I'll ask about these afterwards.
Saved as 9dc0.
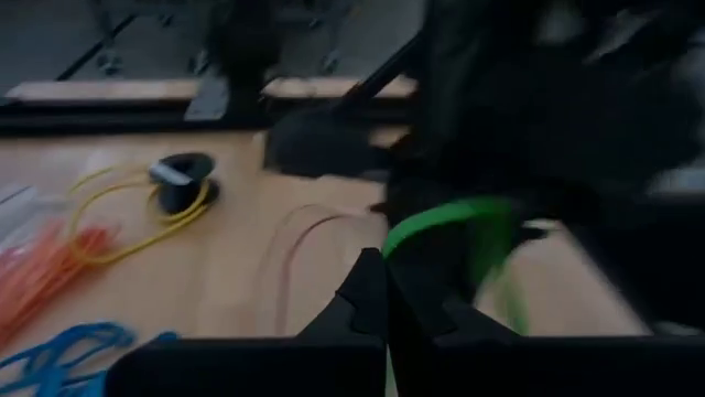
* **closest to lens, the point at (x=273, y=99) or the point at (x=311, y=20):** The point at (x=273, y=99)
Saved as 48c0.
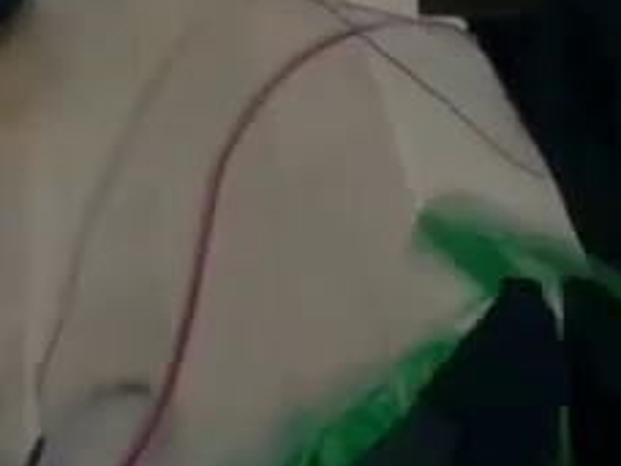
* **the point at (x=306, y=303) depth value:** 29.0cm
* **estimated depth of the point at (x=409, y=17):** 35.4cm
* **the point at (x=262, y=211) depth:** 31.2cm
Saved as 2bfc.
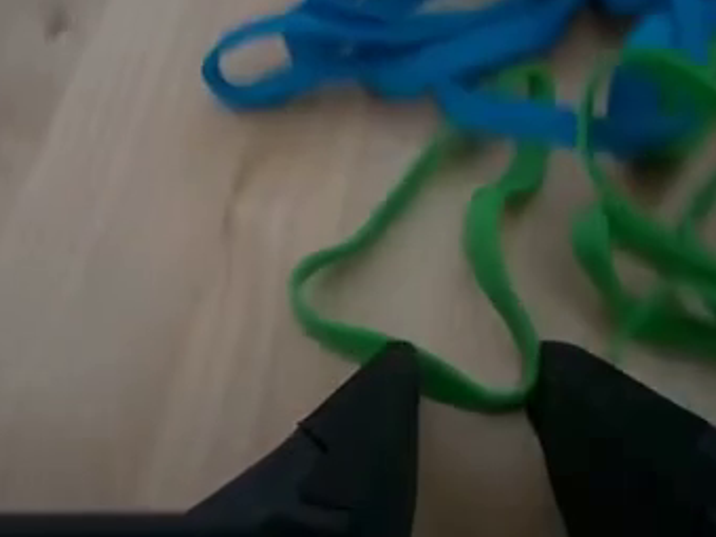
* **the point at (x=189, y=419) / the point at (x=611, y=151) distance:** 8.0cm
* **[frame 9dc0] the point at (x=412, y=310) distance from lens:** 7.0cm
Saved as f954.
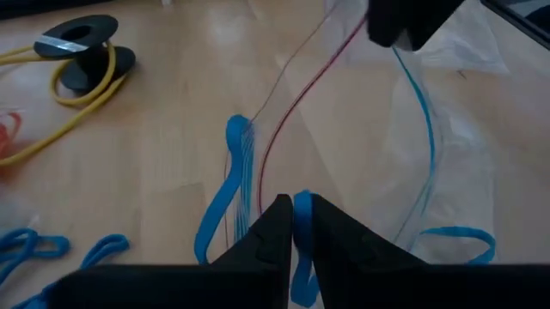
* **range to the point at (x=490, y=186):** 18.2cm
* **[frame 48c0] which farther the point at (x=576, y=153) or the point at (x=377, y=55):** The point at (x=377, y=55)
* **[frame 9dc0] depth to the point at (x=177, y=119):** 49.6cm
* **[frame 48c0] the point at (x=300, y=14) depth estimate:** 36.4cm
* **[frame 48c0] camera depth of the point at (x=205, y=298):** 29.7cm
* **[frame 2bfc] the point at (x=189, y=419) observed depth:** 11.0cm
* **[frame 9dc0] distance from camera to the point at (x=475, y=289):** 16.6cm
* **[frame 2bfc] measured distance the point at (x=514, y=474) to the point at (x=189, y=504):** 4.8cm
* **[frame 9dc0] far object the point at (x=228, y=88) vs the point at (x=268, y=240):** The point at (x=228, y=88)
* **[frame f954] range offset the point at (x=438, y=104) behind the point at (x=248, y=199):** 4.2cm
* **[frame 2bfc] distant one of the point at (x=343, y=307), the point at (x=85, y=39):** The point at (x=85, y=39)
